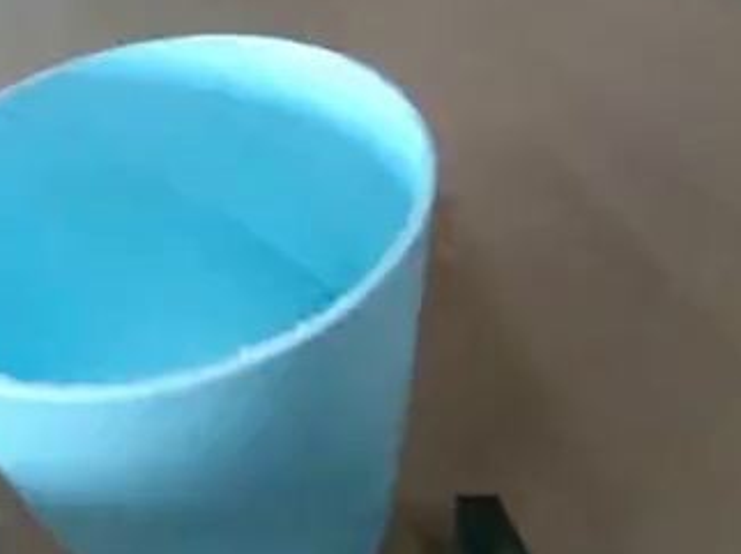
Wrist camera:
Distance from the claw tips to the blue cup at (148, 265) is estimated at 2 inches.
